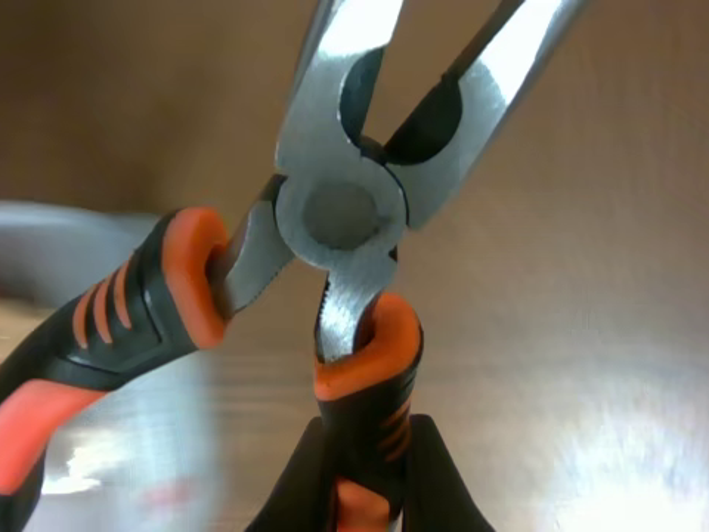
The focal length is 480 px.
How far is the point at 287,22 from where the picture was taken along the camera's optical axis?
230 millimetres

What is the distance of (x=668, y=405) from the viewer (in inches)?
9.71

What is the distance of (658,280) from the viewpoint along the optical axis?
0.236 metres

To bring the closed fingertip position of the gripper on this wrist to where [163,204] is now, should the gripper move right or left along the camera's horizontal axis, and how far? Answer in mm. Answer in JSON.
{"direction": "left", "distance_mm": 101}

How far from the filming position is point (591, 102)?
22.4cm

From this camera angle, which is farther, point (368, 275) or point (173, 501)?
point (173, 501)

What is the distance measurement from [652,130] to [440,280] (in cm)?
12.2

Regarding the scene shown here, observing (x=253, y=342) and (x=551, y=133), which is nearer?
(x=551, y=133)

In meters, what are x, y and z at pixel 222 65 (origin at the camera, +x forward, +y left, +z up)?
(0.236, 0.065, 0.099)

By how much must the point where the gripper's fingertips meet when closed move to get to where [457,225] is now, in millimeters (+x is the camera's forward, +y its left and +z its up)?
(145, -51, 55)

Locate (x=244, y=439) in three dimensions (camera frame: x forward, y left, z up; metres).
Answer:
(0.273, 0.062, -0.099)

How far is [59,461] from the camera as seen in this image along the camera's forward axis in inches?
11.30

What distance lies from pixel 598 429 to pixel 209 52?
279mm

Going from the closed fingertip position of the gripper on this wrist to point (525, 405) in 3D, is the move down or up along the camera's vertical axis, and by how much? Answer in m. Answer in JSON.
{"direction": "down", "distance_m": 0.040}

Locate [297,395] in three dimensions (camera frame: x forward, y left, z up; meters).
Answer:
(0.265, 0.031, -0.071)

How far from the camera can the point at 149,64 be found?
0.240m

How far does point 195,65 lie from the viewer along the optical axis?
0.238m

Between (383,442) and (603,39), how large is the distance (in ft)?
0.730

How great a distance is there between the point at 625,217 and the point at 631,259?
0.069ft

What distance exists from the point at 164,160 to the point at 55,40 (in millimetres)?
80

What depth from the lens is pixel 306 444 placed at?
0.079m

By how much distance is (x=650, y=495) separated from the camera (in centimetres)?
25.6

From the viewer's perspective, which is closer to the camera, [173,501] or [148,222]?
[148,222]

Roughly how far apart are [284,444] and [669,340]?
0.695 ft

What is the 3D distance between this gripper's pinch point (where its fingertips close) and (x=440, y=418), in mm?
178

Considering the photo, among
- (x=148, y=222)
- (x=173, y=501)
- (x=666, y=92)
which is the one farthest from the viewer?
(x=173, y=501)

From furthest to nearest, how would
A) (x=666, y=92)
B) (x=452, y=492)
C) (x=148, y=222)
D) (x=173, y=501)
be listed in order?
(x=173, y=501) → (x=148, y=222) → (x=666, y=92) → (x=452, y=492)
